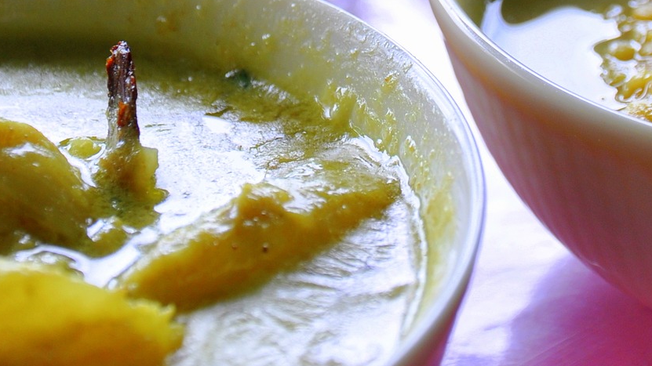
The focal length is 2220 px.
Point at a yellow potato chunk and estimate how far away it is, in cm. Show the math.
Position in the image: (256, 235)
Edge pixels: (126, 290), (395, 181)
Apparent size = sqrt((395 - 126)^2 + (290 - 181)^2) = 290 px
Real size ≈ 4.3 cm
Depth = focal length * real size / apparent size = 2220 * 4.3 / 290 = 32.9 cm
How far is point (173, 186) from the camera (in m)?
0.343
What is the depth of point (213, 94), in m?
0.361
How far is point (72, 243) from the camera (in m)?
0.331
